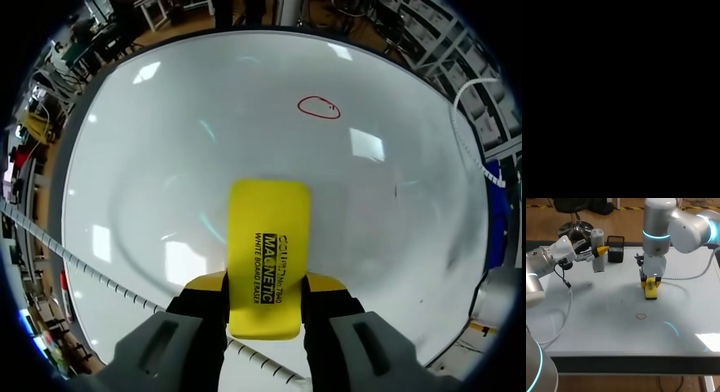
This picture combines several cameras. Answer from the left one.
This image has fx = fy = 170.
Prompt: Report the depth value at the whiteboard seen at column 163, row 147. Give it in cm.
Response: 13.5 cm

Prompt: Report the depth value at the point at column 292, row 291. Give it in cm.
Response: 8.8 cm

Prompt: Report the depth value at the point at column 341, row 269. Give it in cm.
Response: 12.1 cm

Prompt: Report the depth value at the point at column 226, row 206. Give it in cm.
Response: 12.7 cm

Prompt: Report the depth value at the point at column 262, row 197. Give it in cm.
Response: 9.6 cm

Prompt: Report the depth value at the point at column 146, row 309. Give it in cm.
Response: 11.2 cm

